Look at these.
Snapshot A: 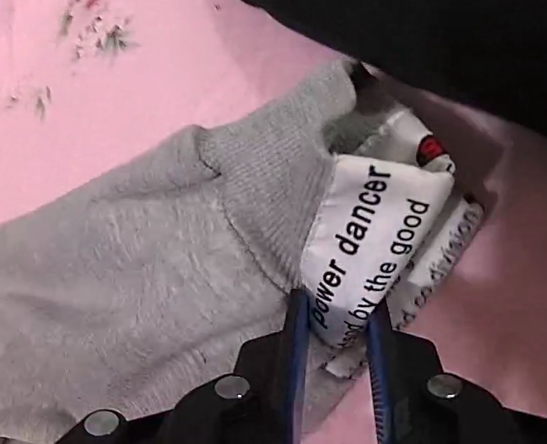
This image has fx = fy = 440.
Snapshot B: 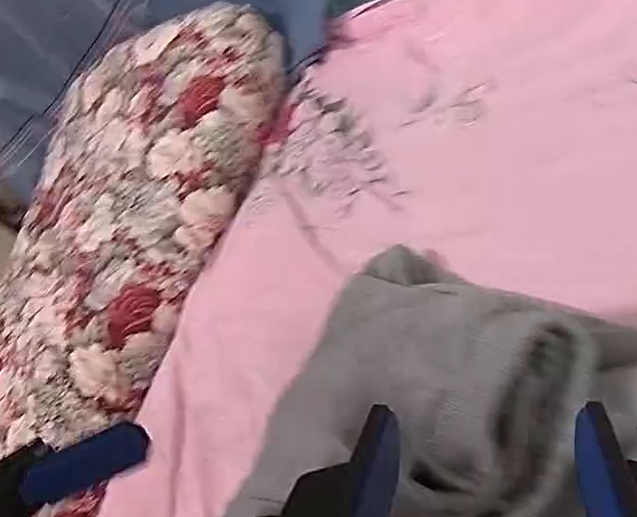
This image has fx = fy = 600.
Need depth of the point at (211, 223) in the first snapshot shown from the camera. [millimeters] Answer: 136
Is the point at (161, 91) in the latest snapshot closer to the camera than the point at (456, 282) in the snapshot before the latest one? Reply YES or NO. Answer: NO
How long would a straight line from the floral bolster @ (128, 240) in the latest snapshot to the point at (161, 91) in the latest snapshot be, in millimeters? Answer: 210
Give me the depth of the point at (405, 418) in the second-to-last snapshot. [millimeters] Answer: 72
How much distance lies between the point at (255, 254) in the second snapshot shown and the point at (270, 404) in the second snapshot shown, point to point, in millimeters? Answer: 220
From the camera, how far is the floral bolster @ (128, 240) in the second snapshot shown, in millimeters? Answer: 723
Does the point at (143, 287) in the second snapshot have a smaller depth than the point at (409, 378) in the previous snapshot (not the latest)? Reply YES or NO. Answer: NO
